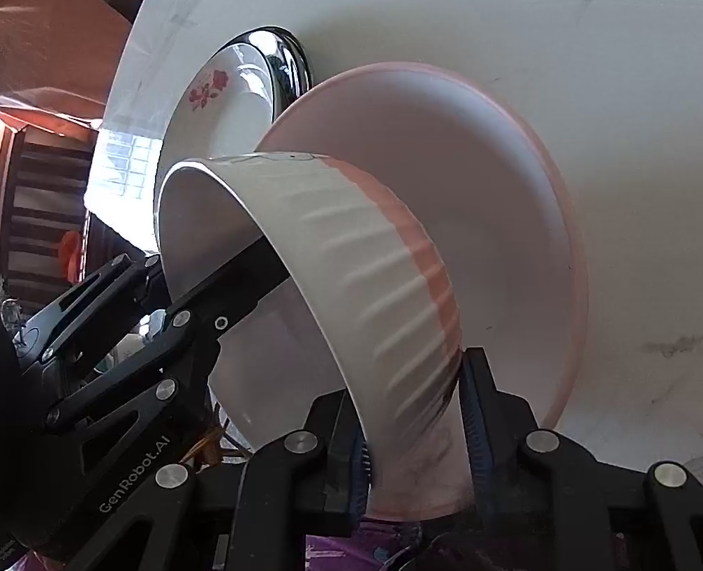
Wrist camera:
[request] How much more distant from the viewpoint is the surface at 63,336 than the surface at 607,484?
[reply] about 8 cm
[request] How much more distant from the viewpoint is the surface at 97,135 than the surface at 502,471?
[reply] about 206 cm
[request] How much more distant from the viewpoint is the surface at 134,299 than the surface at 239,182?
[reply] about 7 cm
[request] Tell me the distance from the viewpoint to the surface at 166,416.
[reply] about 11 cm
[request] How far off is the surface at 134,299 from the surface at 607,484?
[reply] about 17 cm
